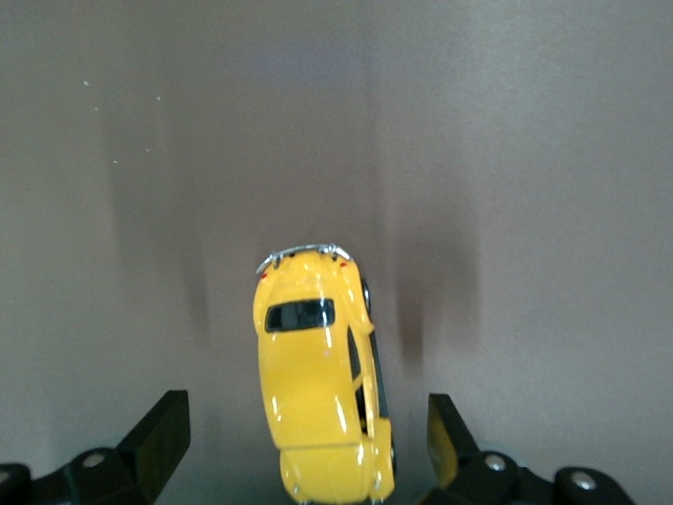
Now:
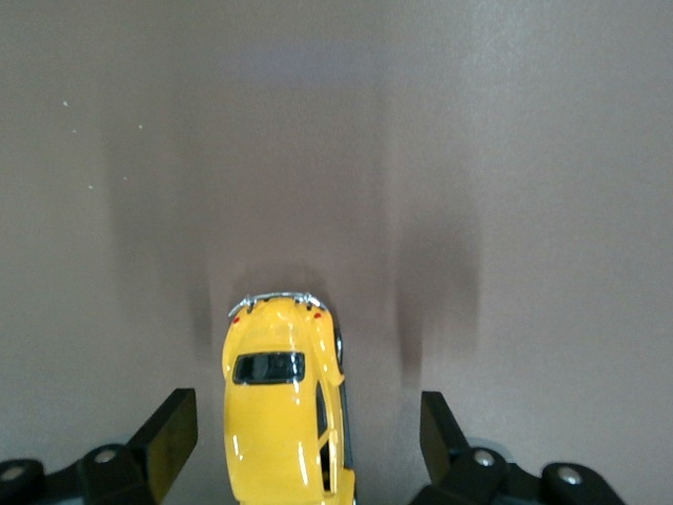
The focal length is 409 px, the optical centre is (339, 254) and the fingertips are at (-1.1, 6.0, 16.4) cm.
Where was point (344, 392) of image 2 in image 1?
[374, 343]
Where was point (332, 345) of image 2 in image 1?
[360, 294]
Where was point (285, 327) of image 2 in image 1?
[313, 277]
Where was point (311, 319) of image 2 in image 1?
[338, 268]
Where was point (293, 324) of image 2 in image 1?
[320, 274]
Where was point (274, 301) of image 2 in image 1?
[300, 255]
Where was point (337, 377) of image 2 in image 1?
[366, 325]
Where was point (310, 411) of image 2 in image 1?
[343, 354]
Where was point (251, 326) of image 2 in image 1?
[279, 279]
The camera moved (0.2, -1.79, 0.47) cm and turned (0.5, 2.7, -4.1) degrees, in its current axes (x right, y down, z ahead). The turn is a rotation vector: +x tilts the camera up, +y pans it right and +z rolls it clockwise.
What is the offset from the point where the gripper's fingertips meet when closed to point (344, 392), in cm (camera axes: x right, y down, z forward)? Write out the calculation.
In image 1: (374, 343)
Lens distortion: small
Corrected for the turn = (374, 343) rotated by (-0.5, -2.7, 4.1) degrees = (348, 348)
Disparity in y = 348 − 392 = -44 px
Pixels from centre = 348 − 254 = 94 px
Depth = (focal length × move down − pixels from centre × move ahead) ÷ disparity = (409 × (-1.79) − 94 × 0.47) ÷ (-44) = (-732.11 − 44.18) ÷ (-44) = -776.29 ÷ (-44) = 17.6 cm
Right of the camera = (x − centre x) × depth ÷ focal length = (344 − 339) × 17.6 ÷ 409 = 0.2 cm
Down from the camera = (y − centre y) × depth ÷ focal length = (392 − 254) × 17.6 ÷ 409 = 5.9 cm
From the fingertips = (right, down, depth) − fingertips = (0.2, 5.9, 17.6) − (-1.1, 6.0, 16.4) = (1.3, -0.1, 1.2) cm
If I closed now, would that point be between the fingertips? maybe
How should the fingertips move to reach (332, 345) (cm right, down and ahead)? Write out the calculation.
In image 1: (360, 294)
Lens distortion: small
Corrected for the turn = (360, 294) rotated by (-0.5, -2.7, 4.1) degrees = (338, 298)
Disparity in y = 298 − 345 = -47 px
Pixels from centre = 298 − 254 = 44 px
Depth = (focal length × move down − pixels from centre × move ahead) ÷ disparity = (409 × (-1.79) − 44 × 0.47) ÷ (-47) = (-732.11 − 20.68) ÷ (-47) = -752.79 ÷ (-47) = 16.0 cm
Right of the camera = (x − centre x) × depth ÷ focal length = (332 − 339) × 16.0 ÷ 409 = -0.3 cm
Down from the camera = (y − centre y) × depth ÷ focal length = (345 − 254) × 16.0 ÷ 409 = 3.6 cm
From the fingertips = (right, down, depth) − fingertips = (-0.3, 3.6, 16.0) − (-1.1, 6.0, 16.4) = (0.8, -2.4, -0.4) cm
If I closed now, would that point be between the fingertips? no
